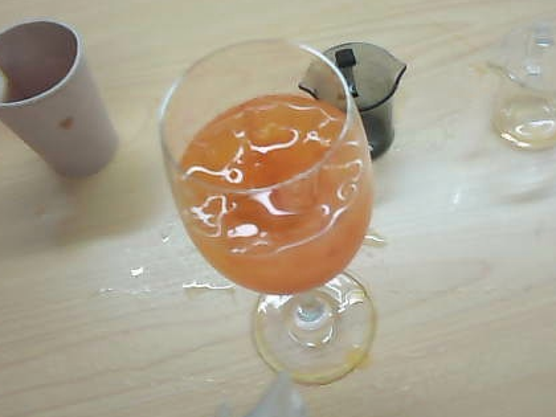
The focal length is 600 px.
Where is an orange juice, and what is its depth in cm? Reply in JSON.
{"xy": [273, 187], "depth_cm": 19.6}
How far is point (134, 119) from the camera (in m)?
0.472
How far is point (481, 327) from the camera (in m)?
0.353
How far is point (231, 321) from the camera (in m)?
0.376
